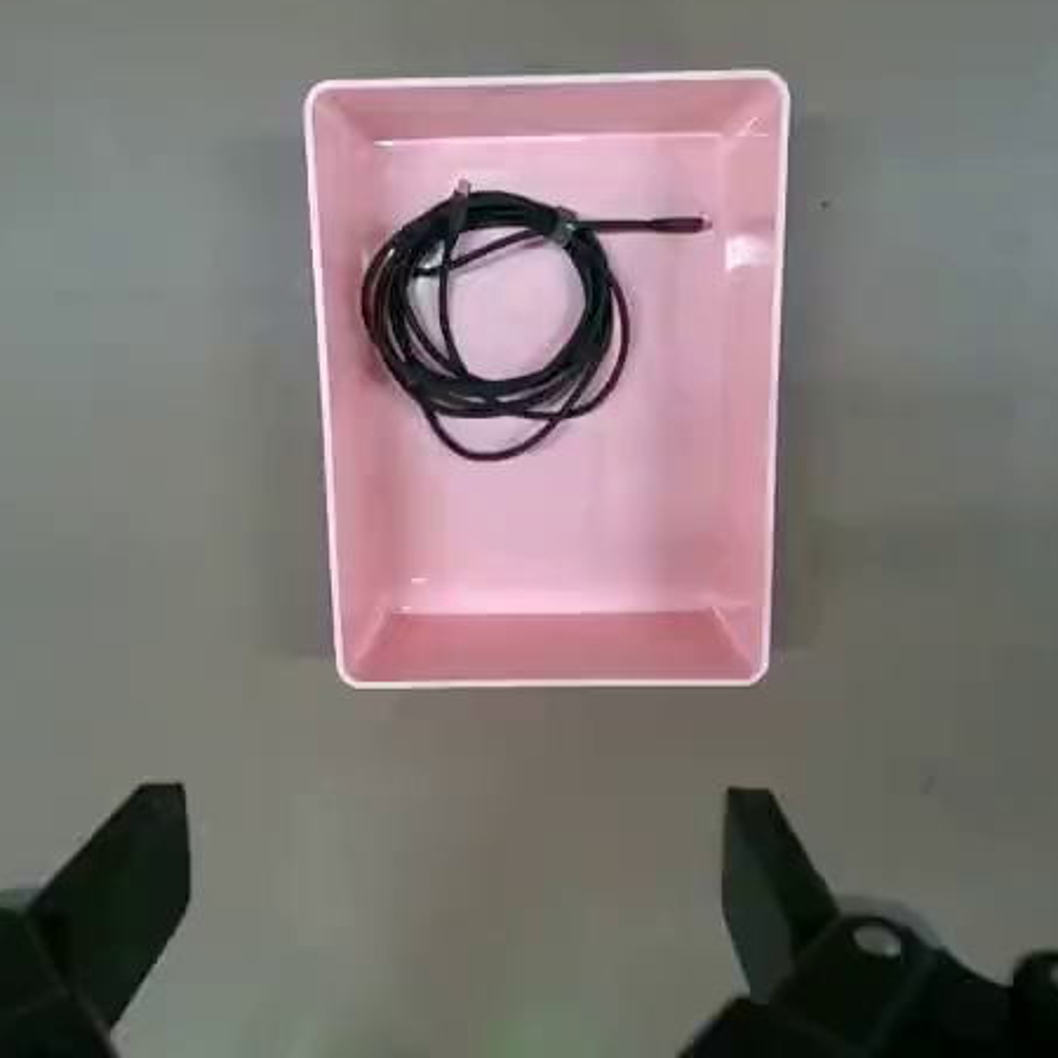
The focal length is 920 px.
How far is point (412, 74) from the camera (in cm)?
54.0
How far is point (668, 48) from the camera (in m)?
0.534
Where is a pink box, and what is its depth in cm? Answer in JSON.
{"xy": [603, 558], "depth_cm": 59.9}
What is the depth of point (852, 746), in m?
0.624
